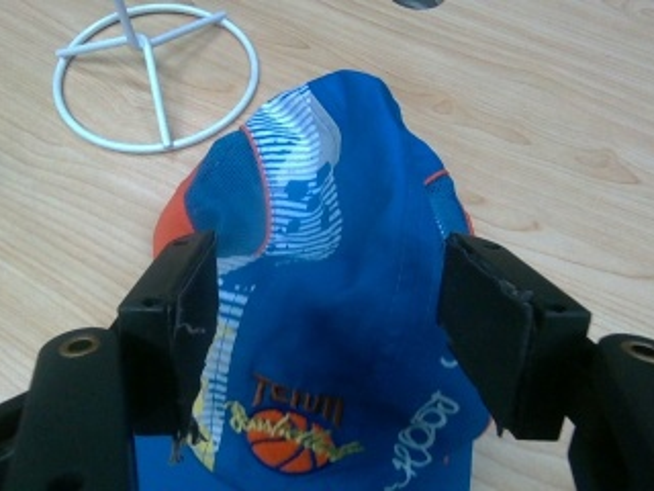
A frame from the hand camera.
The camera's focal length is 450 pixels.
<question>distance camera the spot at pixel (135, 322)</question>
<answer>2.7 inches</answer>
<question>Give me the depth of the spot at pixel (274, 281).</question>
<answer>5.4 inches</answer>
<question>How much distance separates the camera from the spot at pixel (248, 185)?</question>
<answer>8.3 inches</answer>
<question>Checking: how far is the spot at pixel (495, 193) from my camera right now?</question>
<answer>10.9 inches</answer>
